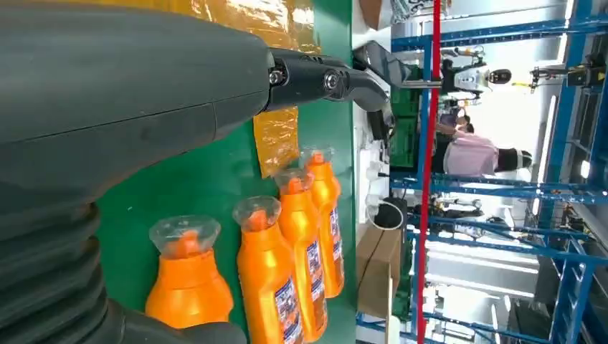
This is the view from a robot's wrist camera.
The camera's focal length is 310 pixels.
the surface at (x=169, y=304) z distance from camera - 27.9 cm
depth to the surface at (x=168, y=303) - 27.9 cm
the surface at (x=185, y=278) distance from viewpoint - 28.3 cm
the surface at (x=154, y=286) depth value - 29.4 cm
sensor-to-surface at (x=193, y=214) distance - 35.0 cm
viewer distance to the surface at (x=115, y=291) - 27.2 cm
distance camera to the surface at (x=196, y=246) - 28.7 cm
distance from the surface at (x=185, y=278) to the surface at (x=168, y=303) - 2.7 cm
